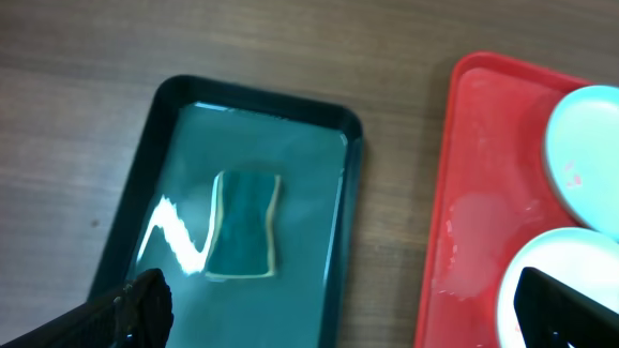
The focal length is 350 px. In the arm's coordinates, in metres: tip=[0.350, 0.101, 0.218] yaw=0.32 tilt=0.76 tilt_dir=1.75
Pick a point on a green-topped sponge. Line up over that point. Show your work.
Green-topped sponge: at (241, 258)
Where the gripper would land: (306, 274)
Offset right in the image: about -0.054 m
Offset up in the image: about 0.012 m
Image right, in the arm's axes = (cos(yaw), sin(yaw)) = (cos(0.32), sin(0.32)) = (0.949, 0.315)
Image up, in the arm's axes = (-sin(yaw), cos(yaw)) = (-0.315, 0.949)
Move = offset right * image right + offset up * image up = -0.054 * (0.949, 0.315) + 0.012 * (-0.315, 0.949) = (-0.055, -0.006) m
Target = tip + move = (0.350, 0.101) + (-0.055, -0.006) = (0.295, 0.095) m
Length of the move = sqrt((-0.055)^2 + (-0.006)^2) = 0.055 m
Already lined up (within 0.02 m)? 0.055 >= 0.02, so no
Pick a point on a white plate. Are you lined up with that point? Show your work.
White plate: at (615, 148)
Where the gripper would land: (306, 274)
Offset right in the image: about 0.353 m
Offset up in the image: about 0.143 m
Image right, in the arm's axes = (cos(yaw), sin(yaw)) = (cos(0.32), sin(0.32)) = (0.949, 0.315)
Image up, in the arm's axes = (-sin(yaw), cos(yaw)) = (-0.315, 0.949)
Move = offset right * image right + offset up * image up = 0.353 * (0.949, 0.315) + 0.143 * (-0.315, 0.949) = (0.290, 0.247) m
Target = tip + move = (0.350, 0.101) + (0.290, 0.247) = (0.640, 0.348) m
Length of the move = sqrt(0.290^2 + 0.247^2) = 0.381 m
Lined up (within 0.02 m)? 0.381 >= 0.02, so no
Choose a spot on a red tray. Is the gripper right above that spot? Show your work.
Red tray: at (496, 207)
Where the gripper would land: (306, 274)
Offset right in the image: about 0.193 m
Offset up in the image: about 0.068 m
Image right, in the arm's axes = (cos(yaw), sin(yaw)) = (cos(0.32), sin(0.32)) = (0.949, 0.315)
Image up, in the arm's axes = (-sin(yaw), cos(yaw)) = (-0.315, 0.949)
Move = offset right * image right + offset up * image up = 0.193 * (0.949, 0.315) + 0.068 * (-0.315, 0.949) = (0.162, 0.125) m
Target = tip + move = (0.350, 0.101) + (0.162, 0.125) = (0.512, 0.226) m
Length of the move = sqrt(0.162^2 + 0.125^2) = 0.205 m
Lined up (within 0.02 m)? 0.205 >= 0.02, so no
